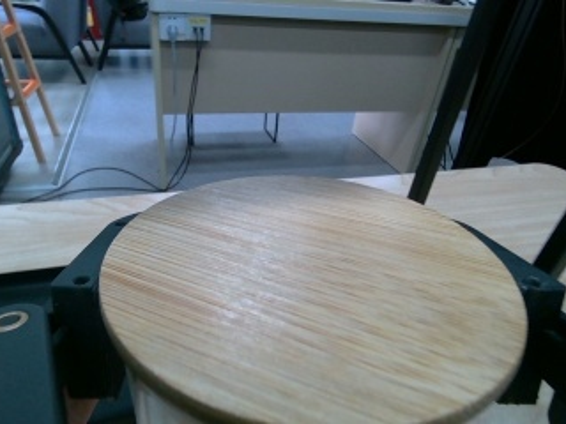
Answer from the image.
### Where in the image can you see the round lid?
[312, 295]

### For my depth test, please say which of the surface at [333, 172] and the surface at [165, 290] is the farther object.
surface at [333, 172]

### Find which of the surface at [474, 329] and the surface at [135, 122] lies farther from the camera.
surface at [135, 122]

